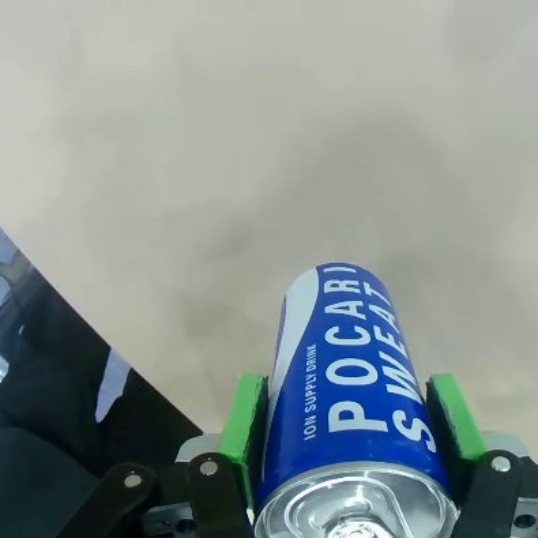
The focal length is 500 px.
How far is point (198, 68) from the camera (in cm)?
38.2
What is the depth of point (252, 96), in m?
0.39
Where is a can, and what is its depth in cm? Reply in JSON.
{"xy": [354, 485], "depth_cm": 10.0}
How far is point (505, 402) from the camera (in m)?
0.53
